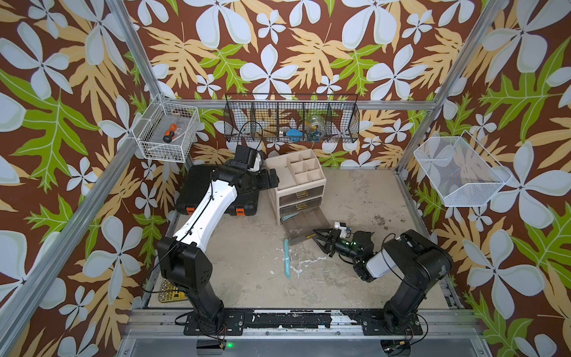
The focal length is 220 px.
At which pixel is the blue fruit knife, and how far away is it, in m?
(287, 251), 0.920 m
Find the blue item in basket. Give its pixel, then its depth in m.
(294, 134), 0.969 m
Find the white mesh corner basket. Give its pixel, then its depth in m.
(463, 172), 0.824 m
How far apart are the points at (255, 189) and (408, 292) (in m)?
0.531
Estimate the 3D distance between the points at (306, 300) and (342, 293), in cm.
14.3
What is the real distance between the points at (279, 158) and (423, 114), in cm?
71.4
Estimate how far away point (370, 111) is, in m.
0.996
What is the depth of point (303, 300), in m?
0.810
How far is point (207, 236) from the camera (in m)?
0.495
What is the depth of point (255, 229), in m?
0.999
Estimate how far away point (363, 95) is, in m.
0.941
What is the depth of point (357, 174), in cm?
121.5
